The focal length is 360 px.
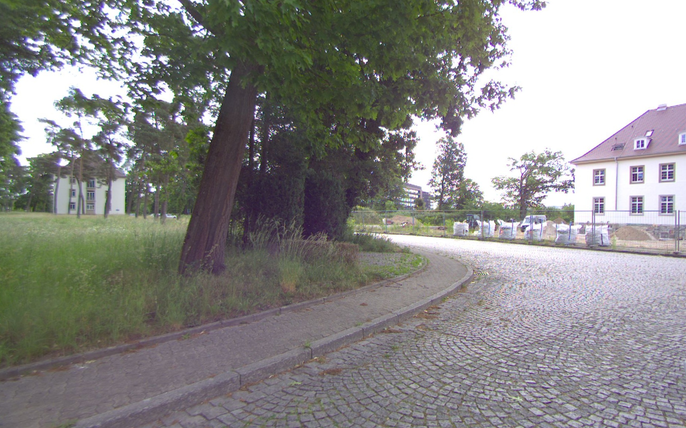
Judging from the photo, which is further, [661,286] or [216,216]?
[661,286]

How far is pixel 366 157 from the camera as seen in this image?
1805 cm

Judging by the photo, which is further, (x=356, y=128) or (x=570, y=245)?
(x=570, y=245)

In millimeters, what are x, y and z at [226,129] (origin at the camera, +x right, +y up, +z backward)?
(-2089, 1446, -6553)

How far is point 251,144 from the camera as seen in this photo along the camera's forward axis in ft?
46.4

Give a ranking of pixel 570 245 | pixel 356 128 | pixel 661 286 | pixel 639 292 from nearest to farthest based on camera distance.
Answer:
pixel 356 128, pixel 639 292, pixel 661 286, pixel 570 245

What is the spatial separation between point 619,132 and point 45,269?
63.5 metres

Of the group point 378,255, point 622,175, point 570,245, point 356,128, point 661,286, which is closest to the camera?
point 356,128

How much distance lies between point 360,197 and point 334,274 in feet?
49.4

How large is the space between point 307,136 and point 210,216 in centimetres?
378

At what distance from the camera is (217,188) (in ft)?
21.7

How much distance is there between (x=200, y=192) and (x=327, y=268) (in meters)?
2.94

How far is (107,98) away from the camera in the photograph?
5815 mm

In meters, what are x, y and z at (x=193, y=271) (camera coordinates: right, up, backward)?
(-2.30, -0.85, -5.64)

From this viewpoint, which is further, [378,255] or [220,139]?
[378,255]

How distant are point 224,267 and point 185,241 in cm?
131

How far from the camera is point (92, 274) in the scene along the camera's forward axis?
22.0ft

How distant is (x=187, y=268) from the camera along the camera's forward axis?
628 centimetres

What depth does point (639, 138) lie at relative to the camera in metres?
46.6

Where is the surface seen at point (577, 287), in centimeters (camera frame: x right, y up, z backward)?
(513, -155, -788)

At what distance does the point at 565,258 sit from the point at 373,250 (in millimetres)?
6856

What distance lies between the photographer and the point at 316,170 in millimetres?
15202

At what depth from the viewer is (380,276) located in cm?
814
